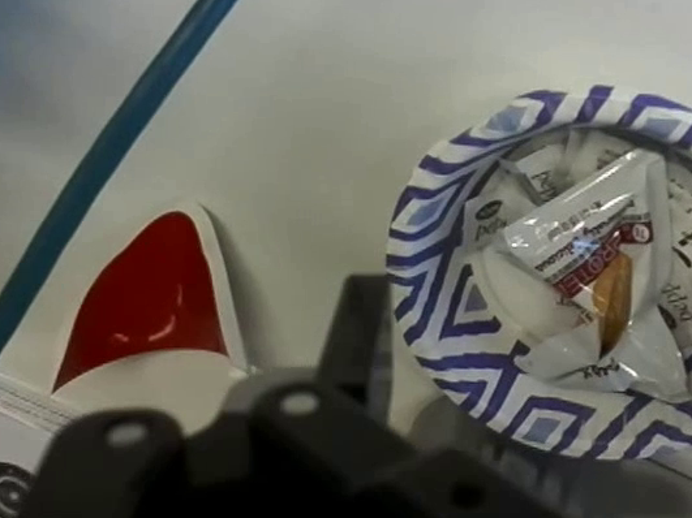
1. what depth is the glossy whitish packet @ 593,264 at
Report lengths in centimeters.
33.7 centimeters or so.
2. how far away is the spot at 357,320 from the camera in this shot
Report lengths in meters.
I'd estimate 0.140 meters.
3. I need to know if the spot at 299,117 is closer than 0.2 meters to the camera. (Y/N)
N
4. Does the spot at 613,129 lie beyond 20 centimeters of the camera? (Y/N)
Y
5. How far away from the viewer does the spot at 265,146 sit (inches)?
That's 15.3 inches.
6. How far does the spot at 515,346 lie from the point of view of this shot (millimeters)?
374 millimeters or so.
